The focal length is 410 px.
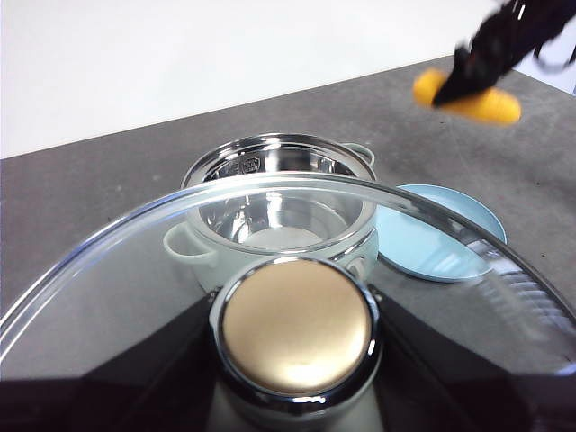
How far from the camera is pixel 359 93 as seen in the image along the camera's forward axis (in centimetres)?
97.8

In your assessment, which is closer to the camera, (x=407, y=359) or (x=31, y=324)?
(x=407, y=359)

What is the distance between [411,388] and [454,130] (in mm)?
839

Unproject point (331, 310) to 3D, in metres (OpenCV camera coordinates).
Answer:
(0.009, 0.022, 0.095)

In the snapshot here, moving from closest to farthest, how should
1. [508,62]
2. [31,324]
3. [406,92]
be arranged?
[31,324] → [508,62] → [406,92]

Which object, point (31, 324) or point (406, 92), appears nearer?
point (31, 324)

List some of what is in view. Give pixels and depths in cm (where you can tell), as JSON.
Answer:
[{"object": "plate", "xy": [436, 238]}, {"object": "corn", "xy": [468, 100]}, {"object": "lid", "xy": [298, 333], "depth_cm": 9.1}]

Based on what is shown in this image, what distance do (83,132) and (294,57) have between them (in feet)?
1.58

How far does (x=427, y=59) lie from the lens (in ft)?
3.69

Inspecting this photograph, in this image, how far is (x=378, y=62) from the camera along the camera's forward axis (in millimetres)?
1056

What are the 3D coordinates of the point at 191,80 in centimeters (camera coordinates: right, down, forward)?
(-21.9, -28.8, 86.6)

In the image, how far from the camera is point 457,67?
0.45 metres

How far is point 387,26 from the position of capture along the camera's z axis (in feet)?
3.27

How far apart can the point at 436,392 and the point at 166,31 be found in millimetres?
847

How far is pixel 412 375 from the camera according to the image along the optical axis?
8.9cm

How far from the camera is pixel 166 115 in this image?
891 millimetres

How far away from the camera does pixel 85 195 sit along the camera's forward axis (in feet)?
2.28
